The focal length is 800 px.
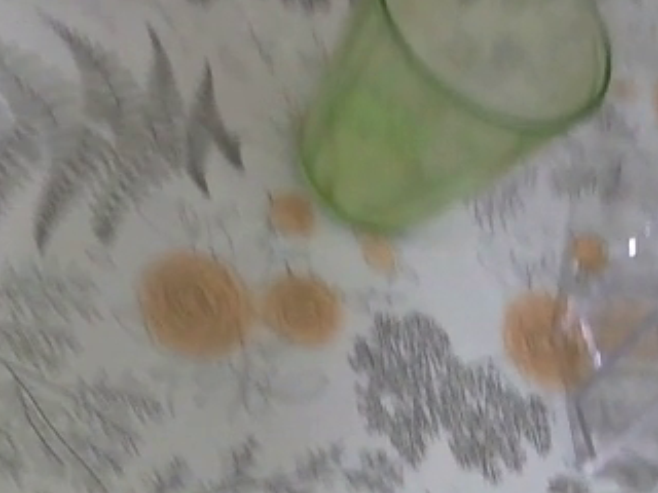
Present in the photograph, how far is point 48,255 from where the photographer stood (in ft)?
0.869

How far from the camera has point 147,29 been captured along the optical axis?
0.326 m

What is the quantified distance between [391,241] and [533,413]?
87 millimetres

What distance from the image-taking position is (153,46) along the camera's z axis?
0.323 meters

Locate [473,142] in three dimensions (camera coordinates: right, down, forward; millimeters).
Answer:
(42, -30, 255)

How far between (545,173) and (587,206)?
0.024m

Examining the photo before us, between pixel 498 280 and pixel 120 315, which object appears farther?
pixel 498 280

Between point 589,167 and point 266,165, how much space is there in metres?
0.161

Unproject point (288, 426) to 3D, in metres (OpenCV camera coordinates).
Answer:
(-0.014, 0.062, 0.273)

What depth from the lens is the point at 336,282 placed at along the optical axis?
30.9 centimetres

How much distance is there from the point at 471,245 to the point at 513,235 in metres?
0.023

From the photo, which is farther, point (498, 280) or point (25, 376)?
point (498, 280)

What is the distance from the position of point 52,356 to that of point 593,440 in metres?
0.210

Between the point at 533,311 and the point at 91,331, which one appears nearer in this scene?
the point at 91,331

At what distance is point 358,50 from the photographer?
0.853 ft

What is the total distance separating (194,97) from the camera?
0.320 metres

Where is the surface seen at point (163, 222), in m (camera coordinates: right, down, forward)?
(-0.060, -0.009, 0.289)

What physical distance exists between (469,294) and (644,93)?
0.171 meters

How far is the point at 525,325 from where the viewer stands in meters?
0.337

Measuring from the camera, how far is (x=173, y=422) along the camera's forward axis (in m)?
0.257

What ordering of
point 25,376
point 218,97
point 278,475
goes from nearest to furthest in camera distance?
point 25,376, point 278,475, point 218,97

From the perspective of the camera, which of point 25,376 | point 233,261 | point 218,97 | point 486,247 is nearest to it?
point 25,376

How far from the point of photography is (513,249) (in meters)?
0.352
